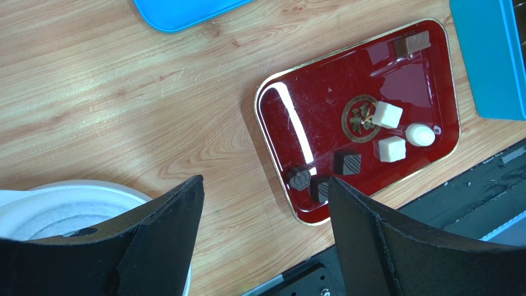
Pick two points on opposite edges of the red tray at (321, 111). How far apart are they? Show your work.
Actual size ≈ 17.0 cm
Opposite edges: (341, 50), (391, 184)
Size in pixels = √((391 - 341)² + (184 - 50)²) = 143 px
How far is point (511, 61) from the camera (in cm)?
29.0
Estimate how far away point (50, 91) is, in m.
0.219
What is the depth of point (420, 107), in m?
0.327
